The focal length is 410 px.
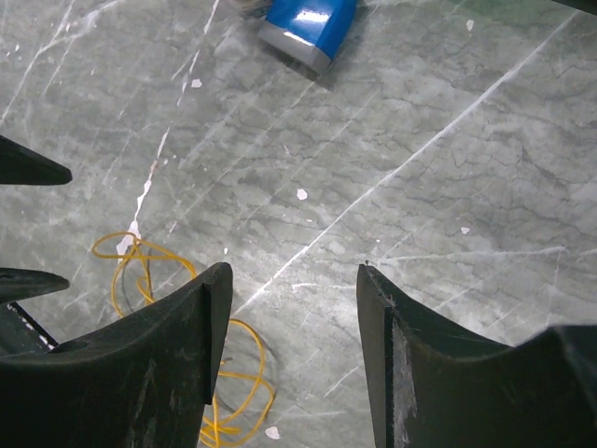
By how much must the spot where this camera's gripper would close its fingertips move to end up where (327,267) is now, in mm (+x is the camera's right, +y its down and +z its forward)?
(20, 9, 99)

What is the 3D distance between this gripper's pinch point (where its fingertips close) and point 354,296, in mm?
102

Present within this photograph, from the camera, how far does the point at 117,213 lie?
1.056ft

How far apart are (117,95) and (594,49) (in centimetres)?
31.1

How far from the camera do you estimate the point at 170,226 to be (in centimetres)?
30.0

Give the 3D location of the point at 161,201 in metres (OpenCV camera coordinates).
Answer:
(-0.101, -0.017, 0.302)

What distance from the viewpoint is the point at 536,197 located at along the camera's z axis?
19.9 cm

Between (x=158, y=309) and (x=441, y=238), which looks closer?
(x=158, y=309)

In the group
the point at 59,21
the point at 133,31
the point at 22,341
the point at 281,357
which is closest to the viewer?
the point at 281,357

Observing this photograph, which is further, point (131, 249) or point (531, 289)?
point (131, 249)

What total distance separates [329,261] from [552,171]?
12.9 centimetres

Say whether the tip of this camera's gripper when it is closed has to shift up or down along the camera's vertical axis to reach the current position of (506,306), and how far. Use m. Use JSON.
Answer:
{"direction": "down", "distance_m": 0.025}

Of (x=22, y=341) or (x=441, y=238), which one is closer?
(x=441, y=238)

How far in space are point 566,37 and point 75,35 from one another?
0.35 meters

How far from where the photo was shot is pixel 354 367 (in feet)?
0.80

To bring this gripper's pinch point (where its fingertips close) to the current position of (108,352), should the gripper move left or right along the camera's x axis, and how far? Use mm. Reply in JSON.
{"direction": "left", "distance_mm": 30}

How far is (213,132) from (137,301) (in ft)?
0.47

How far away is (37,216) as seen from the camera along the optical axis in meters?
0.36

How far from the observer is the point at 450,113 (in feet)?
0.70

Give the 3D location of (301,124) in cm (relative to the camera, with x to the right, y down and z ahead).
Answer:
(0.2, -6.2, 25.2)

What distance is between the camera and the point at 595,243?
19.0cm

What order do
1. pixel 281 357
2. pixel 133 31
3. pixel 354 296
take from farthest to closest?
pixel 133 31 → pixel 281 357 → pixel 354 296

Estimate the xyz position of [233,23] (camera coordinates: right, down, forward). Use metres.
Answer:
(-0.043, -0.133, 0.269)

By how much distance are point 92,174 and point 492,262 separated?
301mm

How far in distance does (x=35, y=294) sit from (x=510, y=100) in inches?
10.38

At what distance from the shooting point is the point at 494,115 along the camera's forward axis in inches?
8.10

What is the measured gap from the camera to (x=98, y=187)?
32.9 cm
